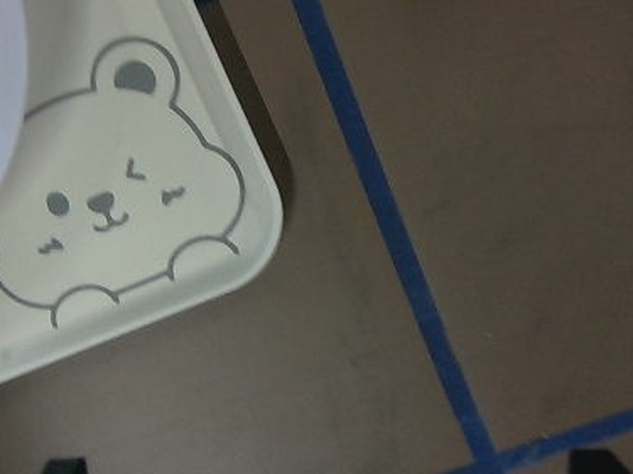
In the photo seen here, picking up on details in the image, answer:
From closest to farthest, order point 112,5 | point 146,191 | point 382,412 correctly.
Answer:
point 112,5 → point 146,191 → point 382,412

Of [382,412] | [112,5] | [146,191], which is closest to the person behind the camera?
[112,5]

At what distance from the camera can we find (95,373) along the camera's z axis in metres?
0.34

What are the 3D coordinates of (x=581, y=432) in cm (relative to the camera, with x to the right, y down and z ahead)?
(11.3, 8.4, 35.0)

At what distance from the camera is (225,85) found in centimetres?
30.4

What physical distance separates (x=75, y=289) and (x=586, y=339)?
0.22 m

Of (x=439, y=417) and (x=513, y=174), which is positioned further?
(x=439, y=417)

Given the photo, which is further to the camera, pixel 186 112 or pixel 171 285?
pixel 171 285

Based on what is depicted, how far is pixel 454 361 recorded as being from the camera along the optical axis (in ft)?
1.12

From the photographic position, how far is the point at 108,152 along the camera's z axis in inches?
12.41

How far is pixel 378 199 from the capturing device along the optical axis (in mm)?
323

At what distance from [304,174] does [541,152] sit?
94 millimetres

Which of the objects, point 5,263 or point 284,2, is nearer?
point 284,2

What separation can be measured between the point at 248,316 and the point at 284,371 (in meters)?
0.03

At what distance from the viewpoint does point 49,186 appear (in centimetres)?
31.9

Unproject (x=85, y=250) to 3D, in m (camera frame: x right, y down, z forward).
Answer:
(-0.097, 0.006, 0.327)

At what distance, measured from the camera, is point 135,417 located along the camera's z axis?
0.35 metres

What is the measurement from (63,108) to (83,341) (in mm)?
100

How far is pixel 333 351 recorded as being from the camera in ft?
1.12

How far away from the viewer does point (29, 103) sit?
12.22 inches

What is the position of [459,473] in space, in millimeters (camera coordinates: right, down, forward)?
(62, 103, 356)

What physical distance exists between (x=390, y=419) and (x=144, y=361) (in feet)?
0.36
